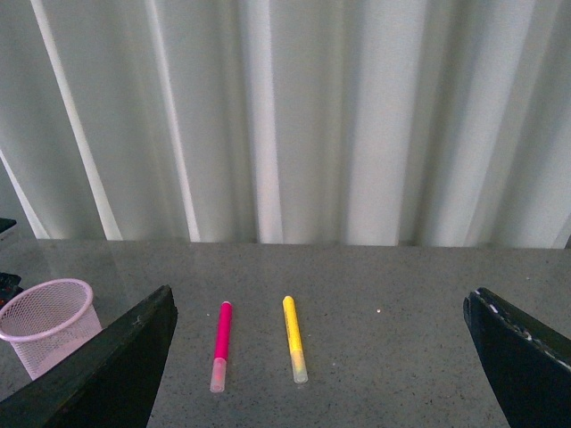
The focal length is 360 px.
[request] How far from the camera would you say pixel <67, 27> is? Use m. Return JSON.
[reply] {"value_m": 0.485}
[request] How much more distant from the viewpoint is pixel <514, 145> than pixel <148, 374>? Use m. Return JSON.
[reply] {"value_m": 0.491}
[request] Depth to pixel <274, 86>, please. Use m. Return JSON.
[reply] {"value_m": 0.518}
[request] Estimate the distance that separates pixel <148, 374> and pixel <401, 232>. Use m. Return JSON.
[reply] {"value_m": 0.625}
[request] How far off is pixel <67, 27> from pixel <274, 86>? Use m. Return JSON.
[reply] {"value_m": 0.295}
